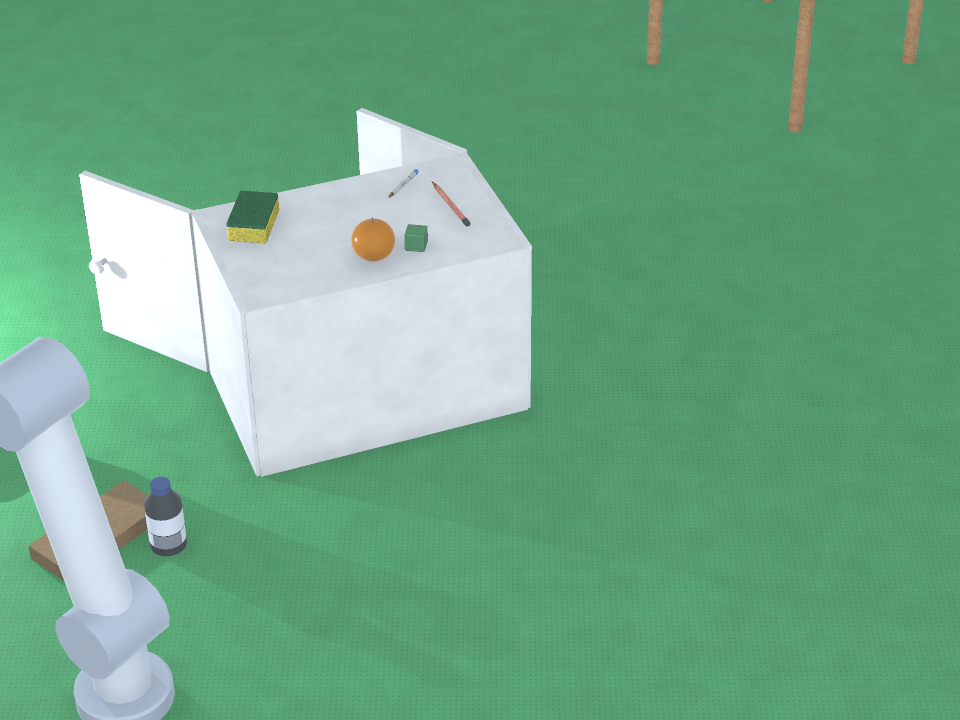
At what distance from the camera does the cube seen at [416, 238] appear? Around 3.21 m
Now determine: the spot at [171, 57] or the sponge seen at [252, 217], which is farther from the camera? The spot at [171, 57]
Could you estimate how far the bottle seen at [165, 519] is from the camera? Around 3.12 m
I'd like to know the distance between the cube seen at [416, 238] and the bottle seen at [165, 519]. Around 0.58 m
